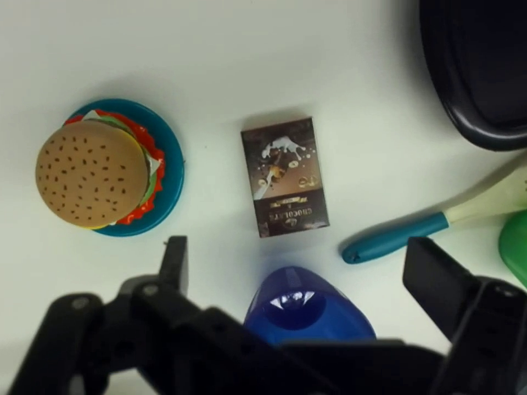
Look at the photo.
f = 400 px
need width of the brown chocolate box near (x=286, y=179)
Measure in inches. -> 1.9 in
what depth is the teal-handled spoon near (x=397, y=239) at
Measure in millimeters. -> 278 mm
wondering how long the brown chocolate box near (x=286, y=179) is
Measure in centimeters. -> 7.4 cm
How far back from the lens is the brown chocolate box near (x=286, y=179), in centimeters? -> 27.0 cm
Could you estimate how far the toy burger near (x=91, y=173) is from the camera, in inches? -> 9.1 in
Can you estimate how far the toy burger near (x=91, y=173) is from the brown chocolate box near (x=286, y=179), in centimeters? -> 12.5 cm
